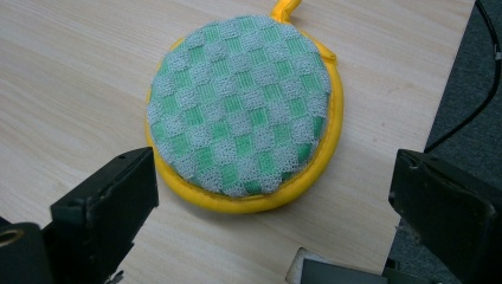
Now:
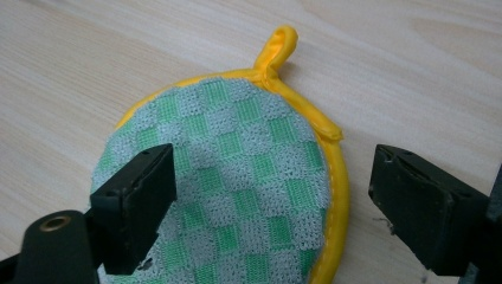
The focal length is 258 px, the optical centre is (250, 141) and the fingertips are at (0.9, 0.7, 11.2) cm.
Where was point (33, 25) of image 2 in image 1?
out of view
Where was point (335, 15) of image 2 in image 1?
out of view
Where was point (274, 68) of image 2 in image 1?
[287, 12]
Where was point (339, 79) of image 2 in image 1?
[332, 28]
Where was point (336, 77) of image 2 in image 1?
[330, 26]
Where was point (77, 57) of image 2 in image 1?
[122, 14]
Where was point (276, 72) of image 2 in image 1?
[288, 16]
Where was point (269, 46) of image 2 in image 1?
[281, 1]
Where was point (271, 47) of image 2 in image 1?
[283, 1]
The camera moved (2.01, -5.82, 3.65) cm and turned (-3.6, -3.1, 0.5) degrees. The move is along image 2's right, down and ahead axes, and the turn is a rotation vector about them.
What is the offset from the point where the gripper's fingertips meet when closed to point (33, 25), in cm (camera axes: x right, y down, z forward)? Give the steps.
In image 1: out of view, so can't triangulate
Depth by eye ≈ 17.4 cm
Right of the camera = (x − centre x) × depth ÷ focal length = (33 − 250) × 17.4 ÷ 258 = -14.6 cm
Down from the camera = (y − centre y) × depth ÷ focal length = (25 − 141) × 17.4 ÷ 258 = -7.8 cm
From the fingertips = (right, down, depth) − fingertips = (-14.6, -7.8, 17.4) − (0.9, 0.7, 11.2) = (-15.5, -8.5, 6.2) cm
Between the fingers? no
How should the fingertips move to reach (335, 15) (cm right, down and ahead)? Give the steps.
In image 1: out of view, so can't triangulate
Depth by eye ≈ 14.0 cm
Right of the camera = (x − centre x) × depth ÷ focal length = (335 − 250) × 14.0 ÷ 258 = 4.6 cm
Down from the camera = (y − centre y) × depth ÷ focal length = (15 − 141) × 14.0 ÷ 258 = -6.8 cm
From the fingertips = (right, down, depth) − fingertips = (4.6, -6.8, 14.0) − (0.9, 0.7, 11.2) = (3.7, -7.5, 2.8) cm
Between the fingers? no
